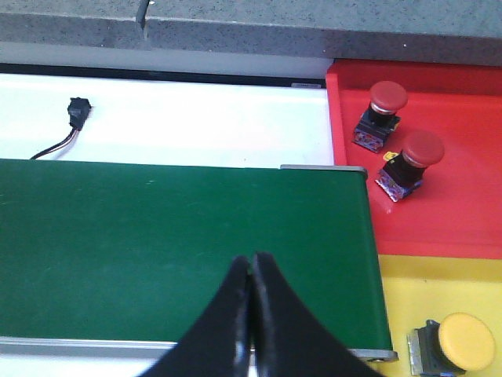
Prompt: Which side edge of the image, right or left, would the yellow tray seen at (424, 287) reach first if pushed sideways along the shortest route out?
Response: right

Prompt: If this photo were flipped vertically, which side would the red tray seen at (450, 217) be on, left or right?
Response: right

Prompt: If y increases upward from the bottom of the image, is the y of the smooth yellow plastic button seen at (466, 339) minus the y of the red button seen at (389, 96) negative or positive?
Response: negative

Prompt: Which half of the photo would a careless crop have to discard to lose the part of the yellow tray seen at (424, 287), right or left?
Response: right

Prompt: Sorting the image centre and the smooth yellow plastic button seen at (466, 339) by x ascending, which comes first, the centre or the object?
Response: the centre

